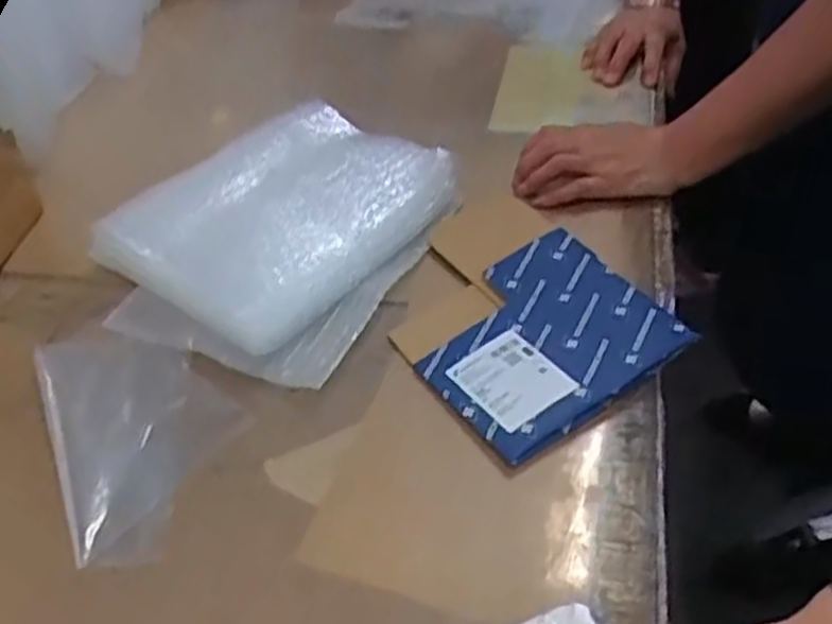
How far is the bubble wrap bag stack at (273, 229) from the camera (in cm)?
71.1
